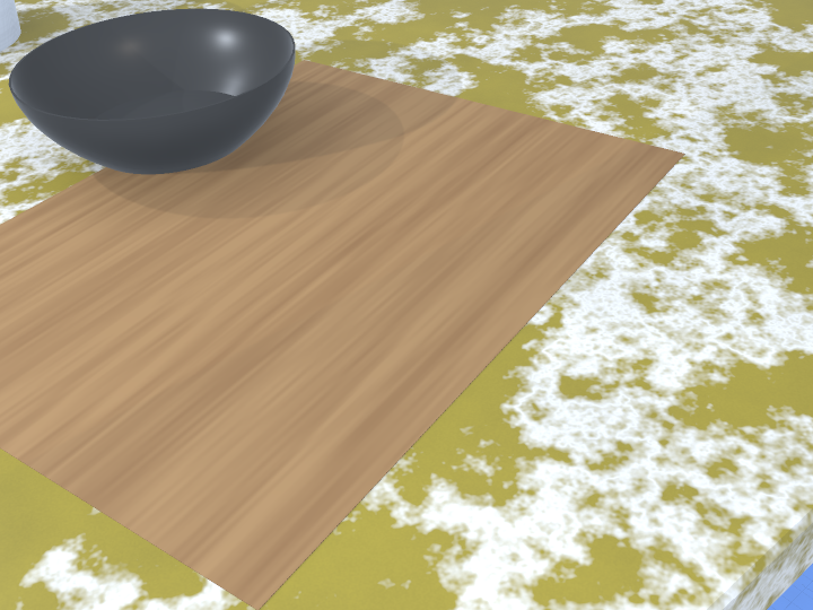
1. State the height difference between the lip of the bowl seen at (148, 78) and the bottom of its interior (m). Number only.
0.034
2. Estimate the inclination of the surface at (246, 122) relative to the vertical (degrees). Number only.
31
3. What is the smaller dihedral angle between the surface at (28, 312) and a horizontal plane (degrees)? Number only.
0
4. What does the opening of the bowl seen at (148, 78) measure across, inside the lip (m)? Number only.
0.125
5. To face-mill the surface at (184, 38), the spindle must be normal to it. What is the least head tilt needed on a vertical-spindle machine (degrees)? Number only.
63
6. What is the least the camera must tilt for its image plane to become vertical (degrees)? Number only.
37
